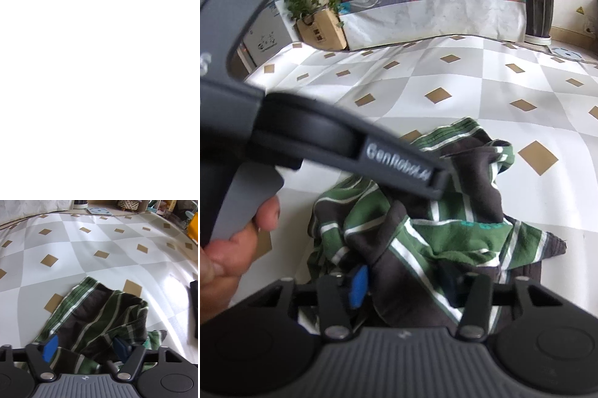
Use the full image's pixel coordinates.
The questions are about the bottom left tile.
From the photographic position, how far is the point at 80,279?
0.30 m

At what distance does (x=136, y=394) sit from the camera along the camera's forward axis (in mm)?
45

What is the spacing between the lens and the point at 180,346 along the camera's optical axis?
9.46 inches

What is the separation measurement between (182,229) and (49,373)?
8.487 feet

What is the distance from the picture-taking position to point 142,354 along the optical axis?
8.3cm

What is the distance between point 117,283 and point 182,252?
44.8 cm

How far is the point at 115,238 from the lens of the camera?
0.51 metres

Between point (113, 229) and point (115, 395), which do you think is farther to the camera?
point (113, 229)

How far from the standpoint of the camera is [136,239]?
0.52m

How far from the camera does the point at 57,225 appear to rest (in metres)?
0.49

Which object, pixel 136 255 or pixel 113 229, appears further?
pixel 113 229

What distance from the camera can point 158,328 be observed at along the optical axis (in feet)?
0.85

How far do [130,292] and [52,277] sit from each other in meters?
0.20

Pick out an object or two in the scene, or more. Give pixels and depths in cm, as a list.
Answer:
- crumpled green striped garment (98, 318): 24.2 cm

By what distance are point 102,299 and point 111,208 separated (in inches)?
67.73

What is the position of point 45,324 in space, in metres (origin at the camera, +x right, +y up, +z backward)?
(-0.095, -0.046, -0.219)

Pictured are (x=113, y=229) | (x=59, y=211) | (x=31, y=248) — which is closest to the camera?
(x=31, y=248)

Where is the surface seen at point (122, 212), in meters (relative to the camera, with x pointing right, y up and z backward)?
(0.341, 1.141, -1.437)
